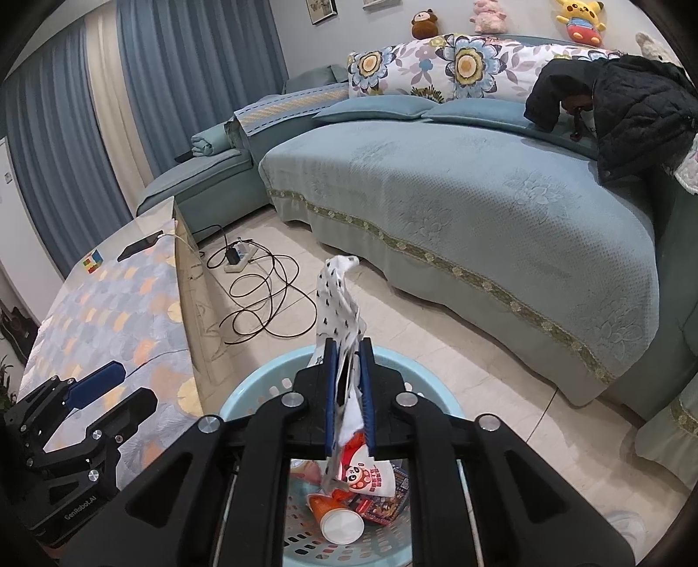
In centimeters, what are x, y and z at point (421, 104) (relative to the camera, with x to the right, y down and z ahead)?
(28.5, -70.0, 86.0)

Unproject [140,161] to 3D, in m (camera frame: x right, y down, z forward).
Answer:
(-1.817, -1.057, 1.630)

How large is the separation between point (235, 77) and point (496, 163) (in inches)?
98.33

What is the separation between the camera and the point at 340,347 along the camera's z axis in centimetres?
13.1

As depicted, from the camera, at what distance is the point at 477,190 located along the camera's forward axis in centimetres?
43.5

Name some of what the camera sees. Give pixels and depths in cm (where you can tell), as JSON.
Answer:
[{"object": "black jacket", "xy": [620, 113]}, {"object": "power strip", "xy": [257, 288], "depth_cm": 99.9}, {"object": "blue sofa", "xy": [479, 196], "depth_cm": 43.3}]

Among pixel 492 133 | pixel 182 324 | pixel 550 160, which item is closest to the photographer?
pixel 182 324

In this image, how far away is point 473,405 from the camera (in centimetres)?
52.4

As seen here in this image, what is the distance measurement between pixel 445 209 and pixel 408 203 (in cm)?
10.4

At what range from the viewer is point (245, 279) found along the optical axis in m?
1.065

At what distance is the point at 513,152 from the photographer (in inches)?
18.77

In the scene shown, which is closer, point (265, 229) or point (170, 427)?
point (170, 427)

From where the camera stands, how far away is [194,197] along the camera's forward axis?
1.224 m

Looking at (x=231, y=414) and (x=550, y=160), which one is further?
(x=550, y=160)

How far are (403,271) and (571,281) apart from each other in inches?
18.25

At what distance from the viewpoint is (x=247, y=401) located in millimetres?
280

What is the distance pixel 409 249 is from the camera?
2.225 feet

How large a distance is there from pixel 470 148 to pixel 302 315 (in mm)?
686
